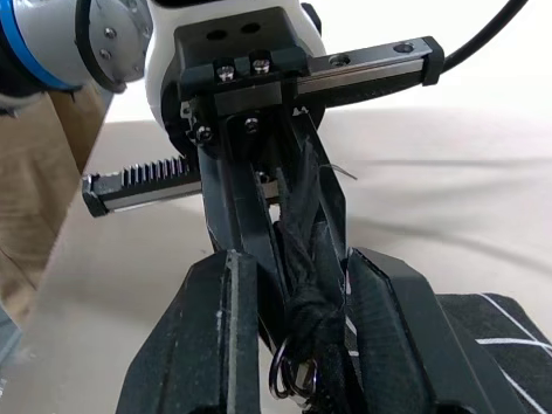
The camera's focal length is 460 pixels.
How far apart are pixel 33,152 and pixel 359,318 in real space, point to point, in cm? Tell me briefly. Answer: Going straight from pixel 33,152 to pixel 359,318 covers 70.5 centimeters.
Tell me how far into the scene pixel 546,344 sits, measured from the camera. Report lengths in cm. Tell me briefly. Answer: From the lens, pixel 546,344 is about 14.5 centimeters away.
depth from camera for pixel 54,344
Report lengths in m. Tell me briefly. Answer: Pixel 54,344 is at a depth of 0.210 meters.
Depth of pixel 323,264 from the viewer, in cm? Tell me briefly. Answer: The z-distance from the camera to pixel 323,264 is 9.2 centimeters.
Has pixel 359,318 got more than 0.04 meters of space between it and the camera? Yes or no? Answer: Yes.
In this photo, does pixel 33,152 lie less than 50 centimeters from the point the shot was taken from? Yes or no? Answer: No.
